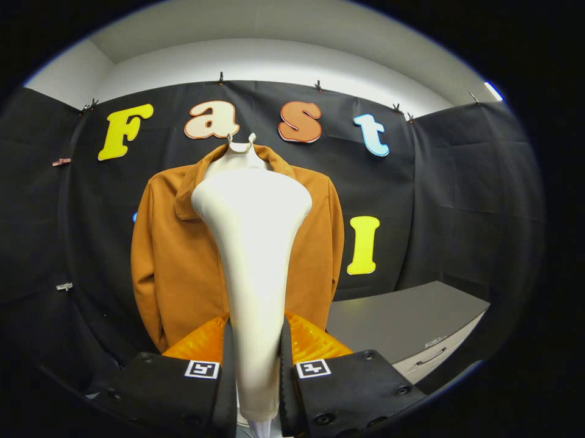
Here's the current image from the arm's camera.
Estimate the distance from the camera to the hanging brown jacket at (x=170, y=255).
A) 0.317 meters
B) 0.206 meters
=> A)
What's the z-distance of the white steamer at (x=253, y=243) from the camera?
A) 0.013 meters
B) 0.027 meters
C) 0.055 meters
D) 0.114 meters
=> D)
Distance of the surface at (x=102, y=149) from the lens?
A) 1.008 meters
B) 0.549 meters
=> B)
